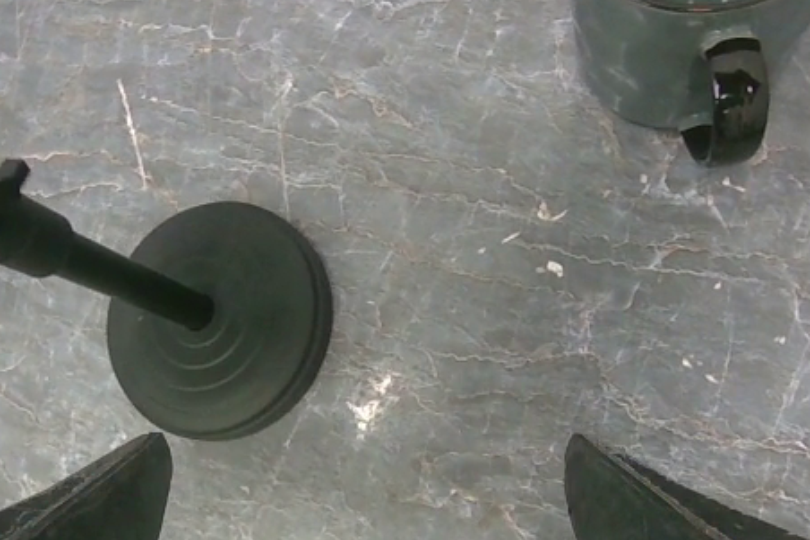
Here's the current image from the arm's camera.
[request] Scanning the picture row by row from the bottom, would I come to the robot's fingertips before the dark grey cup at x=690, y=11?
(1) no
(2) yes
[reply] (2)
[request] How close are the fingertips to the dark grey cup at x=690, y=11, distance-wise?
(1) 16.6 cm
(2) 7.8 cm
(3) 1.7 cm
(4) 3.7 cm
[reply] (1)
